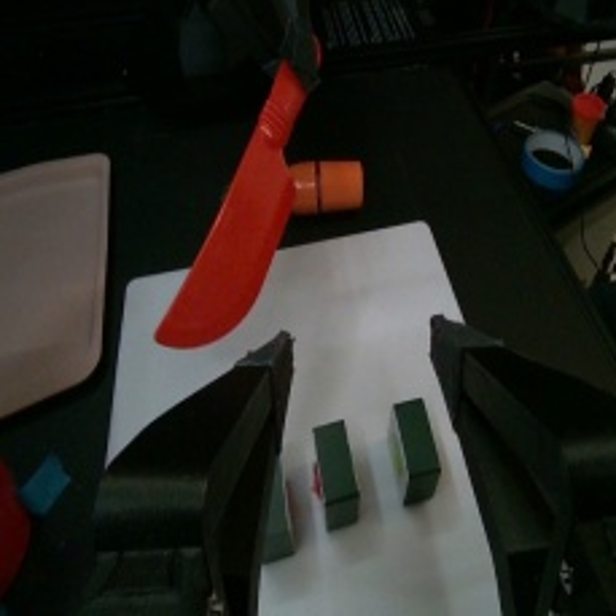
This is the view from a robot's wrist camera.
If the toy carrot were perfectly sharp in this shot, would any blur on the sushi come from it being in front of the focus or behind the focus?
in front of the focus
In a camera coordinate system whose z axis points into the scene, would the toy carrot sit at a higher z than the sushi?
yes
